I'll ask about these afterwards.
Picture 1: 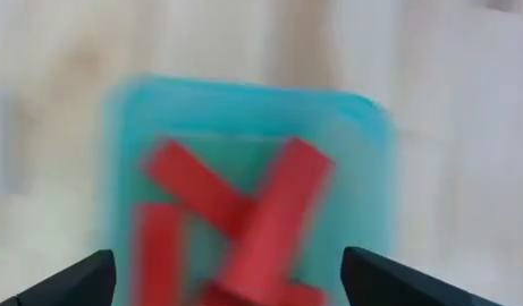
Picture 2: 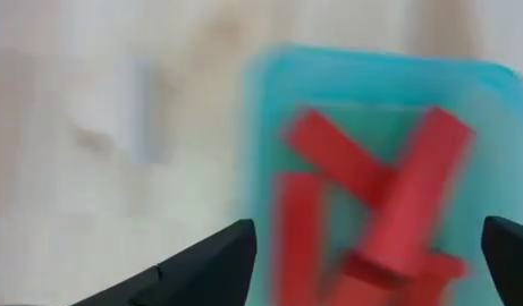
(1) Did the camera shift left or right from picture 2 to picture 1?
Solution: right
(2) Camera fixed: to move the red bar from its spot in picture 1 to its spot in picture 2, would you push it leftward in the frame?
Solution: no
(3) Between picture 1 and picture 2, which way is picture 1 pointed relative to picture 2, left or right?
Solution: right
